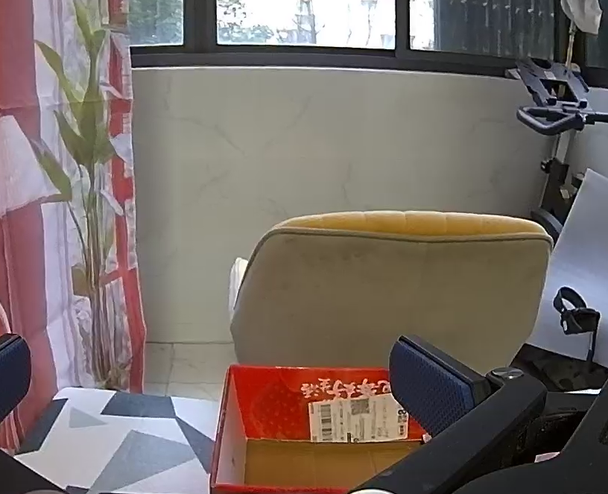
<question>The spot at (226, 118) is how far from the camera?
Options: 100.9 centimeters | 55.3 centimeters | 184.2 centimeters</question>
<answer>184.2 centimeters</answer>
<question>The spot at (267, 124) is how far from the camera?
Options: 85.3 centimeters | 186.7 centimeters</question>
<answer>186.7 centimeters</answer>
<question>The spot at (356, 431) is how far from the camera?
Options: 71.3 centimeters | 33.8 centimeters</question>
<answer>71.3 centimeters</answer>
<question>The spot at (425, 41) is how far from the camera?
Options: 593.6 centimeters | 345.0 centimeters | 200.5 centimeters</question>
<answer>200.5 centimeters</answer>
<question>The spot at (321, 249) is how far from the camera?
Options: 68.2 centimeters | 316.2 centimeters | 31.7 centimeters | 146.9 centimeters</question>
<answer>68.2 centimeters</answer>
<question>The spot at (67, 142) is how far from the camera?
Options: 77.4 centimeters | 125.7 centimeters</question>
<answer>77.4 centimeters</answer>
